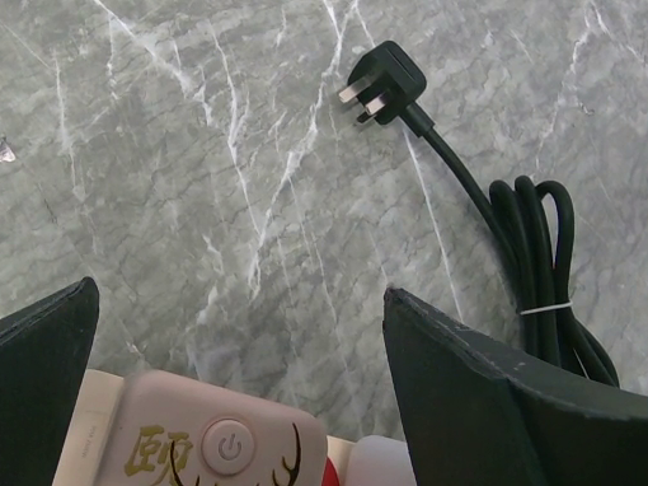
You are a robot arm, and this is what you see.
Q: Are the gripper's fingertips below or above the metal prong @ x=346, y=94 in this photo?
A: The gripper's fingertips appear below the metal prong @ x=346, y=94 in the photo.
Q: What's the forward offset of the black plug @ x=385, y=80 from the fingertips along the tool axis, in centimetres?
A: 14.7 cm from the fingertips.
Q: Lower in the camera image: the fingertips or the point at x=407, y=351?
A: In the camera image, the point at x=407, y=351 appears lower than the fingertips.
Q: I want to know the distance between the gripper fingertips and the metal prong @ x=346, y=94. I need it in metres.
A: Distance is 0.159 m.
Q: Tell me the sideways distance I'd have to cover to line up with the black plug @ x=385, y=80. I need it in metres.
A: My estimate is 0.070 m to the right.
